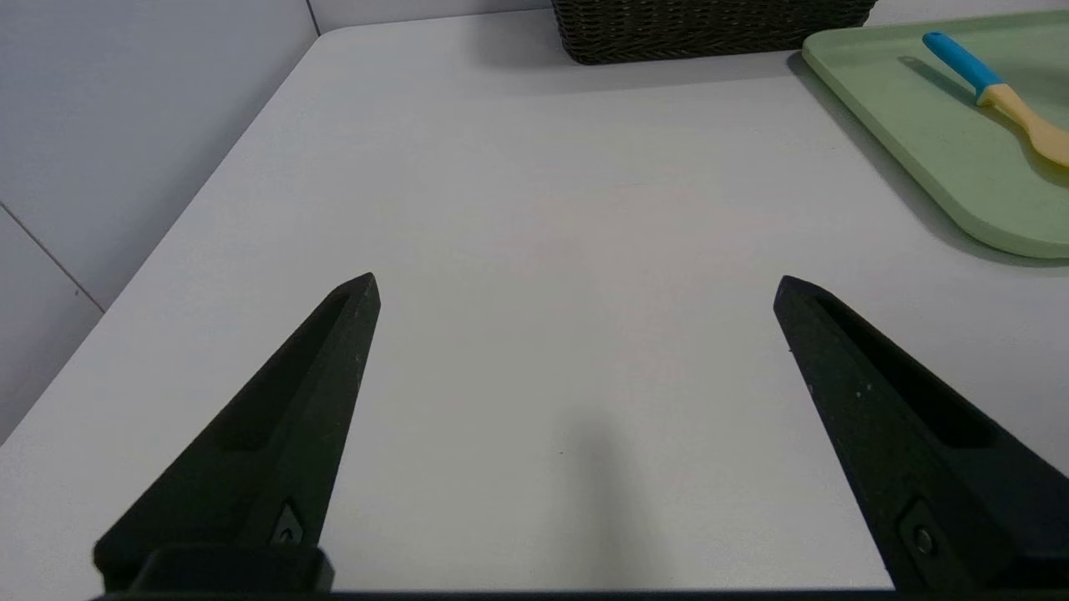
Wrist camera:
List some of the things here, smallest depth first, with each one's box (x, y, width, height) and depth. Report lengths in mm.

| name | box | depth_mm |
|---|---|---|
| green tray | [803, 11, 266, 247] | 295 |
| blue and yellow spatula | [923, 32, 146, 135] | 346 |

